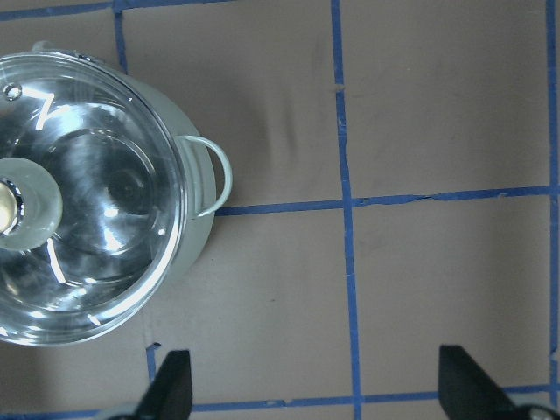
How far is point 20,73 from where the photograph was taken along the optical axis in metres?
0.35

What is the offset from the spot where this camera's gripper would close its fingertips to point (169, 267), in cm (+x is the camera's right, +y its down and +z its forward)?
(-10.8, -1.0, 18.0)

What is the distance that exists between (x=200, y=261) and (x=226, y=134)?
0.15 metres

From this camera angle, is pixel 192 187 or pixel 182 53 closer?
pixel 192 187

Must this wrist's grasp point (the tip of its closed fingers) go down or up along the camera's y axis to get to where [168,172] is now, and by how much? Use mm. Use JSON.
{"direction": "up", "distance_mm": 89}

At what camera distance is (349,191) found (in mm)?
462

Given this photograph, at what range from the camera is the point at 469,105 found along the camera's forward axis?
1.475 ft

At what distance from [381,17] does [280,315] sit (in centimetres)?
35.6

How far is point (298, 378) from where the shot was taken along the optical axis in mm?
484

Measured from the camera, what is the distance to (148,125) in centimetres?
33.8

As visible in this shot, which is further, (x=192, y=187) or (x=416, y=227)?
(x=416, y=227)

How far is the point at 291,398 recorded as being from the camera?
0.49m

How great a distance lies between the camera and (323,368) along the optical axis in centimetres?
48.2

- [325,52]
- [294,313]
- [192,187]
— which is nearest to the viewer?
[192,187]

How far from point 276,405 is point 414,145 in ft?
1.14

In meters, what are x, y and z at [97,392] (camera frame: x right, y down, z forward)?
(-0.228, 0.225, 0.490)

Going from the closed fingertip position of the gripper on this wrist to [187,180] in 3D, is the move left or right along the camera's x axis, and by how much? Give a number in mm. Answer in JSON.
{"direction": "left", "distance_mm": 92}

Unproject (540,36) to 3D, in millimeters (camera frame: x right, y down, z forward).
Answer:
(279, -187, 440)

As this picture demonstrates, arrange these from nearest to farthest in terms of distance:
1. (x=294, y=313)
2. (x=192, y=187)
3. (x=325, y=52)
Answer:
(x=192, y=187), (x=325, y=52), (x=294, y=313)

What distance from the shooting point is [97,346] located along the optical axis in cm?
48.4

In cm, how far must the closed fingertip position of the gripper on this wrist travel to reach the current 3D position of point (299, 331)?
33.0

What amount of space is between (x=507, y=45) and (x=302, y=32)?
0.23 metres

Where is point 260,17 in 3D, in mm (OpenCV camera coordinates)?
(-28, -210, 445)

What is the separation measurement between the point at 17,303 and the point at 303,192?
29.8cm

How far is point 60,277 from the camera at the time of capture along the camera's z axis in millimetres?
407

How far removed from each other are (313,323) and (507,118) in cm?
32.0
